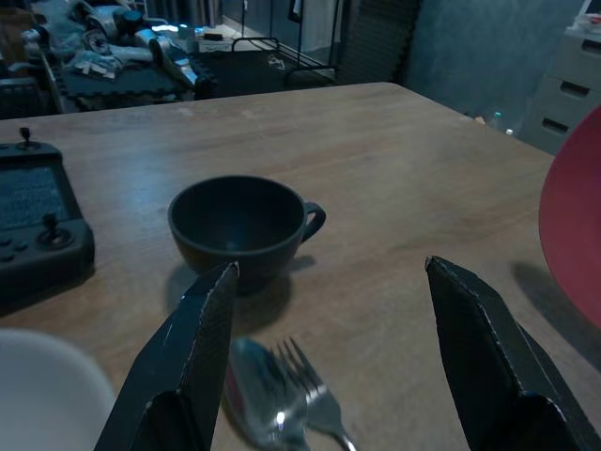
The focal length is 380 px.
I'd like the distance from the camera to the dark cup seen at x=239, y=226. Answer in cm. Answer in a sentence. Its depth is about 32.7 cm.
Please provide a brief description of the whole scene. The photo shows a dimly lit room with a wooden table bearing a dark cup, a spoon, a fork and a handheld controller with a screen and joysticks. Parts of a white round item and a pink round item are visible at the edges, and two black gripper fingers extend into the foreground. Behind the table are a cluttered work area, metal racks and a set of drawers.
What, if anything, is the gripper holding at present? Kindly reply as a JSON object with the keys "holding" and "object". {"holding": false, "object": null}
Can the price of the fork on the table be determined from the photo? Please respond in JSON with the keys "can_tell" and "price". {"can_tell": false, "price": null}
